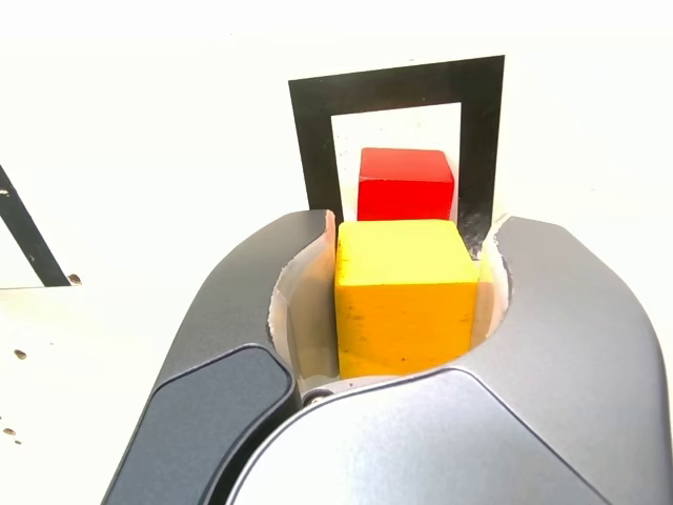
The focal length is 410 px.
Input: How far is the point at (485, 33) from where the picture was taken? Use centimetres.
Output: I'd say 17.4 cm.
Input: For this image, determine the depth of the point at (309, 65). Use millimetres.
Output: Roughly 188 mm from the viewpoint.
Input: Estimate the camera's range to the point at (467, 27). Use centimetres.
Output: Its depth is about 17.4 cm.
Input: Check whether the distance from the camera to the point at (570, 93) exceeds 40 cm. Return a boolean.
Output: False
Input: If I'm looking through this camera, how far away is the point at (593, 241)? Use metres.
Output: Estimated at 0.221 m.
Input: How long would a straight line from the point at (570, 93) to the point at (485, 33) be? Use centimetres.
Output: It comes to 4.8 cm.
